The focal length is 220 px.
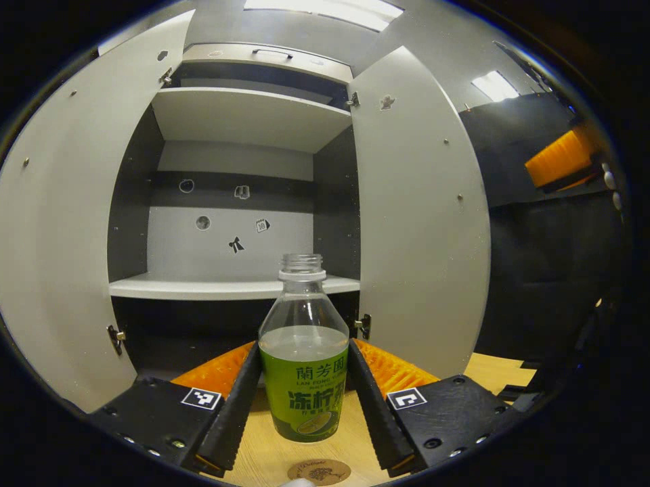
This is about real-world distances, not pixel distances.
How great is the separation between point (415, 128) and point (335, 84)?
362 mm

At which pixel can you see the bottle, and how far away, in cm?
[303,352], 10.4 cm

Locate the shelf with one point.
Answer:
(191, 287)

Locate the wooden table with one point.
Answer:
(266, 460)

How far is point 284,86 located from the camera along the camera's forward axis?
1.540ft

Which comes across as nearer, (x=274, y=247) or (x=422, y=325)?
(x=422, y=325)

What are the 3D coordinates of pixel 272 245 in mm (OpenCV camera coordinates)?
(-153, 5, 629)

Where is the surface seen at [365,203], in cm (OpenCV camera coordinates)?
(8.1, -9.0, 42.9)

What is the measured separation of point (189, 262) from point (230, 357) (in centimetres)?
50.5

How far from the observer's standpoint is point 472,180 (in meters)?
0.220

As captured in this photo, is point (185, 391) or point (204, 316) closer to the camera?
point (185, 391)

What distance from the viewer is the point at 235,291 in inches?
12.24

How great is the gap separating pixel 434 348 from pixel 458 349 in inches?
1.69

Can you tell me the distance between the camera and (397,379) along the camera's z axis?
0.273ft

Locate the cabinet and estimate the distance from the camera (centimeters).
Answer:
(239,122), 45.2 centimeters

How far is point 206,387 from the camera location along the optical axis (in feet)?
0.232

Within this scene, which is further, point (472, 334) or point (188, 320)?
point (188, 320)

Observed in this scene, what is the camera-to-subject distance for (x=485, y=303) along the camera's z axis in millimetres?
207

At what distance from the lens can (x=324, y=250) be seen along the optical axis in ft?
1.980

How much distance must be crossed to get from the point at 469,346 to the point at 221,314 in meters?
0.584

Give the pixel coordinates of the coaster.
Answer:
(319, 470)

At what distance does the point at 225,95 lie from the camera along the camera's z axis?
1.067ft
